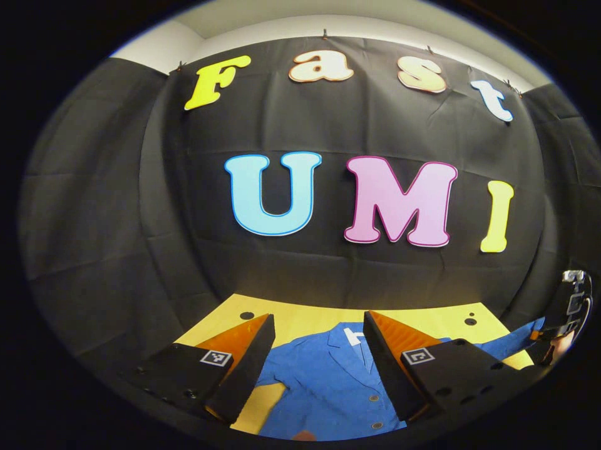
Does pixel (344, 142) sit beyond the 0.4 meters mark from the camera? yep
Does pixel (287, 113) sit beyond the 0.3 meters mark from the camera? yep
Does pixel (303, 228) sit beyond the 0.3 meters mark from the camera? yep
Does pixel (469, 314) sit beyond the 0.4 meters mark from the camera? yep
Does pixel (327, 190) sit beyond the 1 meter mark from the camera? nope
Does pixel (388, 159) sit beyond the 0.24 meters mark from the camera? yep
